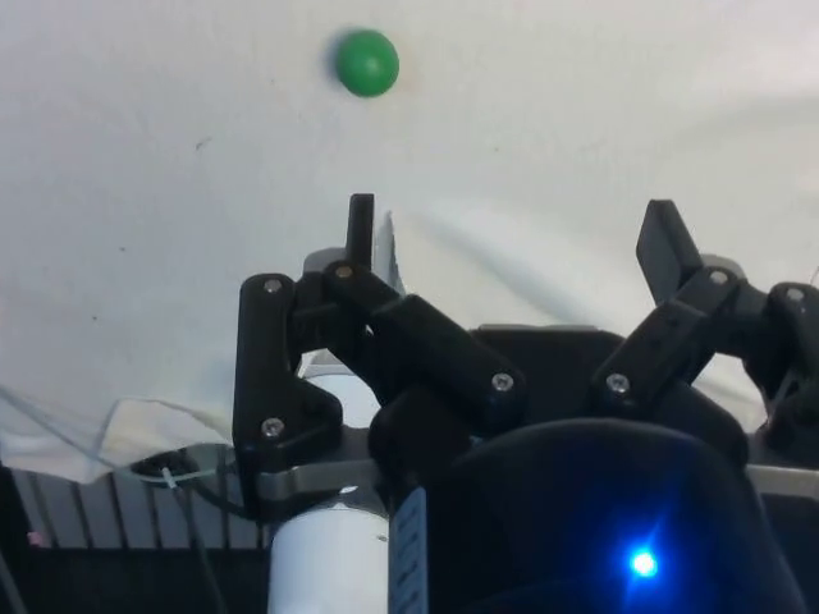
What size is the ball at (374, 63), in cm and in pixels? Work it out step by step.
Actual span ~ 4.2 cm
Edges: (335, 63), (398, 63)
Span in pixels = 398 - 335 = 63 px
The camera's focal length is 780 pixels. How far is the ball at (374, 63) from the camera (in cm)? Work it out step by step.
Distance from the camera = focal length * actual span / span in pixels = 780 * 4.2 / 63 = 52.0 cm
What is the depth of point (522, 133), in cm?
60.0
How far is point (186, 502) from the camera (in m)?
0.879
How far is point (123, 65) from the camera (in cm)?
54.8
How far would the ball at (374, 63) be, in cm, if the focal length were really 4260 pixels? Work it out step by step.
Distance from the camera = focal length * actual span / span in pixels = 4260 * 4.2 / 63 = 284.0 cm
